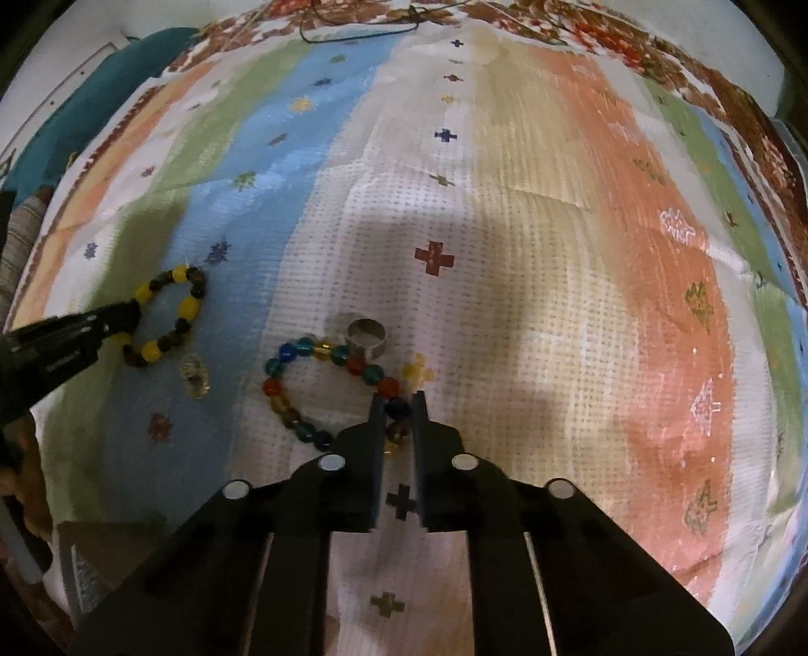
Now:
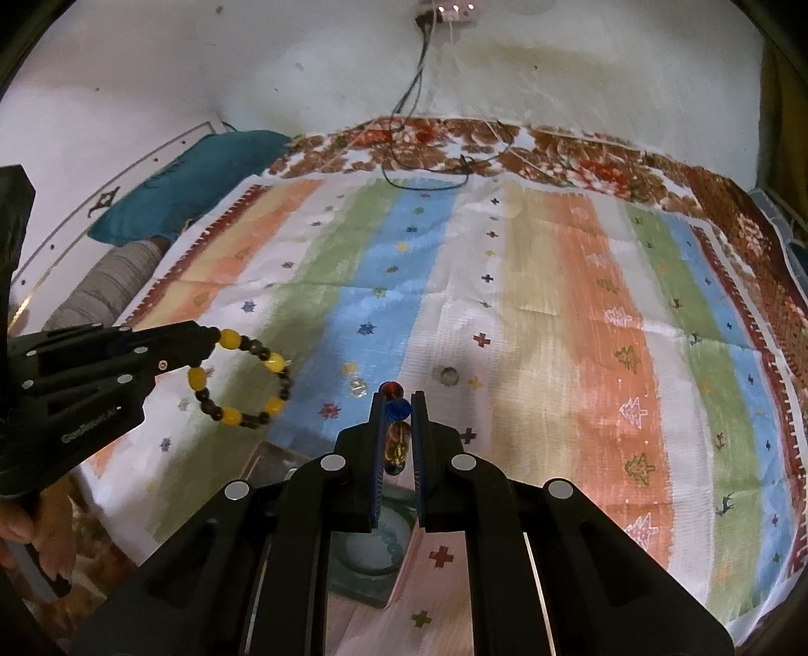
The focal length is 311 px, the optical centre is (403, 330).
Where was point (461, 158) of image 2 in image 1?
[410, 8]
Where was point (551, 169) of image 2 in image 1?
[536, 25]
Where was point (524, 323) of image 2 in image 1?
[527, 220]
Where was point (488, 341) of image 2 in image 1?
[448, 260]
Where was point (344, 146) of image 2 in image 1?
[259, 20]
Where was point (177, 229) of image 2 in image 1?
[60, 169]
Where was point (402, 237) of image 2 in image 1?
[305, 92]
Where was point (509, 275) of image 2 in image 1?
[486, 129]
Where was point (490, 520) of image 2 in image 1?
on the gripper
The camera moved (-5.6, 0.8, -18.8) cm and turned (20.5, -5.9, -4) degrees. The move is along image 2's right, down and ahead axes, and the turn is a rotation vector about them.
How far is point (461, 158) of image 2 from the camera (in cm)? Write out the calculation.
Match in image 1: (410, 8)
Lens distortion: too large to triangulate
Depth ~ 69.8 cm
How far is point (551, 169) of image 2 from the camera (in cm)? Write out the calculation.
Match in image 1: (536, 25)
Lens distortion: too large to triangulate
Depth ~ 63.0 cm
